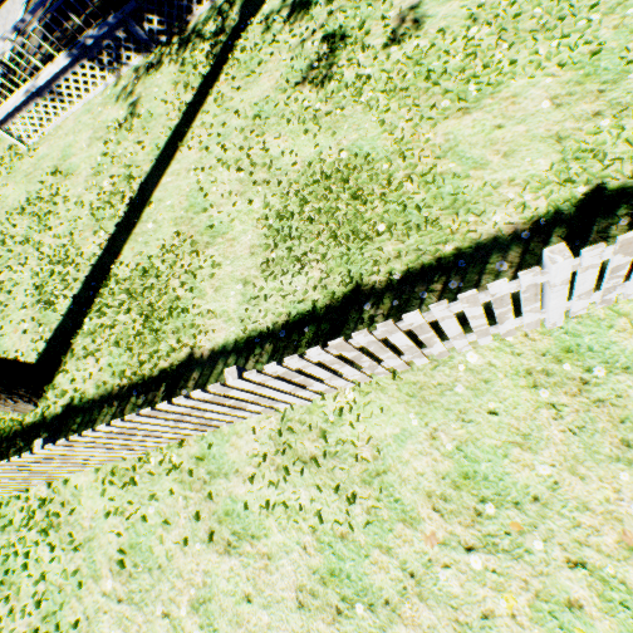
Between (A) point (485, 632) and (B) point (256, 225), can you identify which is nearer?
(A) point (485, 632)

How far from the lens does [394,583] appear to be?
3647 millimetres

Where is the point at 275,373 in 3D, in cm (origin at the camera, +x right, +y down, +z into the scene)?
(-35, 46, 338)

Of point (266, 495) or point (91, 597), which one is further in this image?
point (91, 597)

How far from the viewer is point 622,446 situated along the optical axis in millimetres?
3256

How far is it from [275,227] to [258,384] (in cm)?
273

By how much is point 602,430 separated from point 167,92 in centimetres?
938

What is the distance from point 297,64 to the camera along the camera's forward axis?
657cm

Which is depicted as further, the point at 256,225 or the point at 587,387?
the point at 256,225

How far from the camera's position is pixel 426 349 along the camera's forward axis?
374cm

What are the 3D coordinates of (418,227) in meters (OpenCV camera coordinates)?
(1.15, -1.02, 4.54)

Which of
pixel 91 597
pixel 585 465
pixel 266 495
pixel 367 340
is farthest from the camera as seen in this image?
pixel 91 597

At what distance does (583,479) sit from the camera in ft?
10.8

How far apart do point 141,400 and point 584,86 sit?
21.7 ft

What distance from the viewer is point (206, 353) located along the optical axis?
541 cm

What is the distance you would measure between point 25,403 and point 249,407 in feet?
15.5

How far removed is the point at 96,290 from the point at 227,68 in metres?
4.94

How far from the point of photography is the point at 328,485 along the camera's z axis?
13.6 ft

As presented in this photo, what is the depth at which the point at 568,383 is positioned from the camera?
3.53 m

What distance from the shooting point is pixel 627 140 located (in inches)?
150

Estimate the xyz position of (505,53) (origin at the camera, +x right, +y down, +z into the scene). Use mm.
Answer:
(2305, -3232, 4800)

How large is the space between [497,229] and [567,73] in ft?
6.55

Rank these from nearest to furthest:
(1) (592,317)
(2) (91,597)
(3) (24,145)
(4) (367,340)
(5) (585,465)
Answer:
1. (4) (367,340)
2. (5) (585,465)
3. (1) (592,317)
4. (2) (91,597)
5. (3) (24,145)
